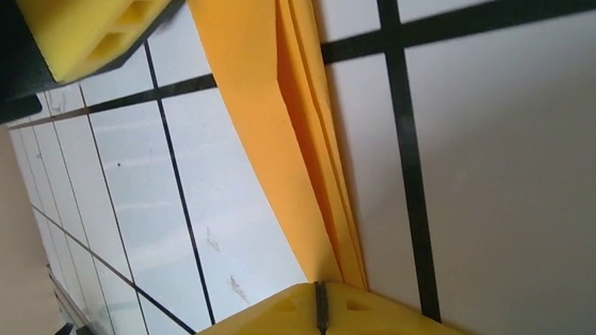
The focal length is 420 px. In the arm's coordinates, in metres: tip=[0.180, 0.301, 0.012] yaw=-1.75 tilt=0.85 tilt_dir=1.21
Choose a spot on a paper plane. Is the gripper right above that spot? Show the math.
Paper plane: pixel (262, 75)
Where the gripper would land: (337, 300)
Error right in the image ~ -0.017 m
Error up in the image ~ 0.050 m
Image right, in the arm's axes = (cos(yaw), sin(yaw)) = (cos(-1.75), sin(-1.75)) = (-0.178, -0.984)
Image up, in the arm's axes = (-sin(yaw), cos(yaw)) = (0.984, -0.178)
Move = error right * image right + error up * image up = -0.017 * (-0.178, -0.984) + 0.050 * (0.984, -0.178) = (0.052, 0.008) m
Target = tip + move = (0.180, 0.301) + (0.052, 0.008) = (0.232, 0.309) m
Length of the move = sqrt(0.052**2 + 0.008**2) = 0.053 m
Lined up (within 0.02 m)? 0.053 >= 0.02, so no
